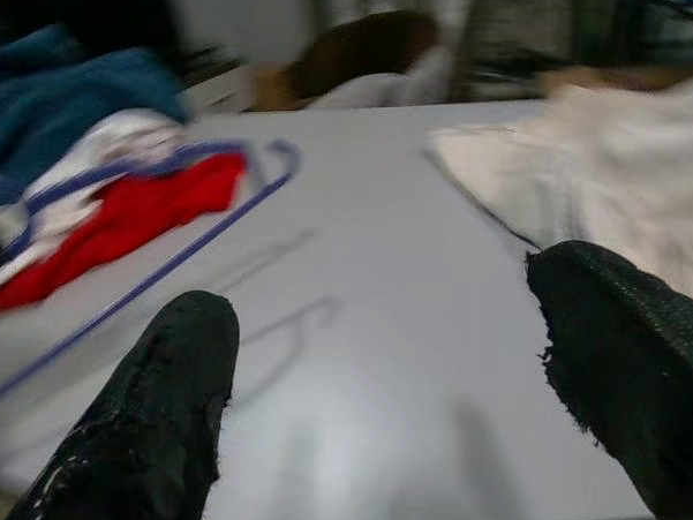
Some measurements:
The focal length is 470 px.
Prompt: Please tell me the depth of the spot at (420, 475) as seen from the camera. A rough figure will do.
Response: It's about 24 centimeters away.

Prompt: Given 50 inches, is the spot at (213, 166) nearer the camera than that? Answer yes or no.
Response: yes

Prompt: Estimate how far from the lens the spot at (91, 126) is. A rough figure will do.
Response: It's roughly 50 centimeters from the lens.

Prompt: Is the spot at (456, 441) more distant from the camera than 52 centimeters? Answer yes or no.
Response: no

